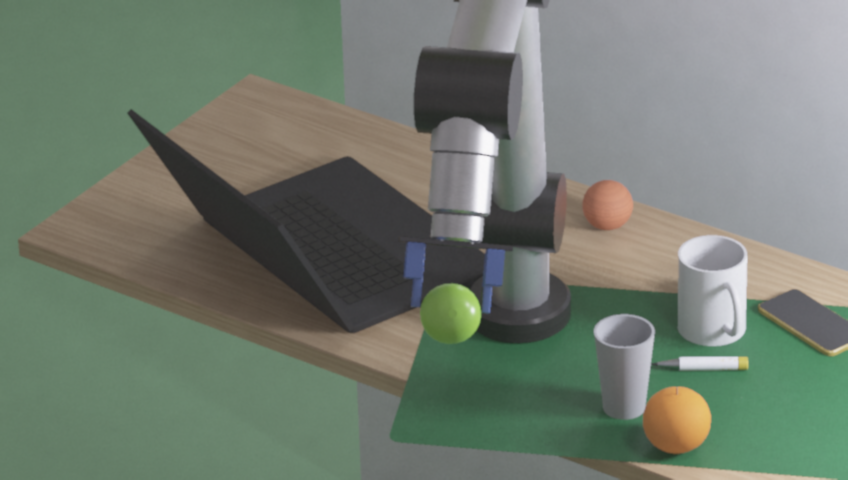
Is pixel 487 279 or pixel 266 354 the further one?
pixel 266 354

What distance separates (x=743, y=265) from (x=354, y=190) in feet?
2.019

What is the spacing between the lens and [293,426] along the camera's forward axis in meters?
6.376

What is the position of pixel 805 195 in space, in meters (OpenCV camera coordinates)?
(0.524, -0.061, 5.405)

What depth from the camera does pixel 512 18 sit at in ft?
15.035

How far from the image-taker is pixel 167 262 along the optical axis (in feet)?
16.950

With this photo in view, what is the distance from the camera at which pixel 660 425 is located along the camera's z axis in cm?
473.3

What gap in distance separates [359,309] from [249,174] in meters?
0.390

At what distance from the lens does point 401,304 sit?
5.045m

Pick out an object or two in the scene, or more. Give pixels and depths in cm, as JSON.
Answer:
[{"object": "cup", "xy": [624, 363], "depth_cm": 478.2}, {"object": "laptop", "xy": [329, 233], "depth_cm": 519.4}]

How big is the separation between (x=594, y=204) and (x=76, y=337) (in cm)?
166.9

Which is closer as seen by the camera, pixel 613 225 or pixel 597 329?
pixel 597 329

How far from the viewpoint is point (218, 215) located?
5136mm

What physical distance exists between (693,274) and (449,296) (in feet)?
1.758

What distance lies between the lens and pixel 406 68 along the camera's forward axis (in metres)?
5.733

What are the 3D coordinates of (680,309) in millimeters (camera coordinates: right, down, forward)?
(324, 88, 4973)

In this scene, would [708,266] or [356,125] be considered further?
[356,125]

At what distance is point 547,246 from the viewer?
4915 millimetres
